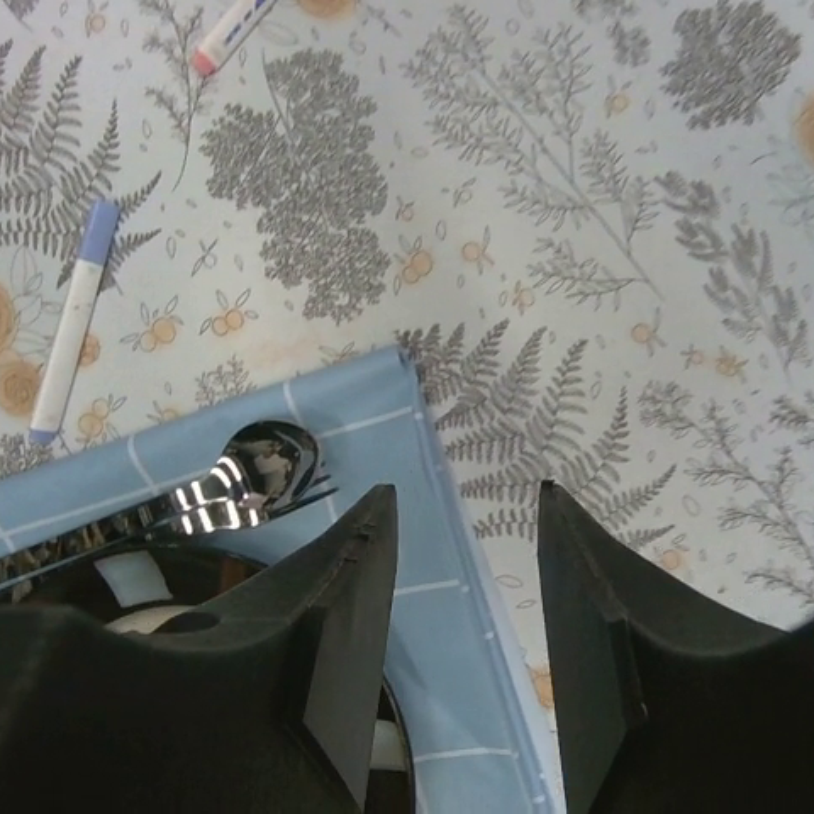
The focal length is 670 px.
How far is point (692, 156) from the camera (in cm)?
30.5
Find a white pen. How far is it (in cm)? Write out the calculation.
Position in the image: (94, 250)
Edges: (39, 443), (107, 202)
Apparent size = sqrt((107 - 39)^2 + (443 - 202)^2) = 250 px
Actual size: about 12.5 cm
Distance = focal length * actual size / apparent size = 670 * 12.5 / 250 = 33.5 cm
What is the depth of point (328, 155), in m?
0.318
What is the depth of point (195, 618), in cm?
7.6
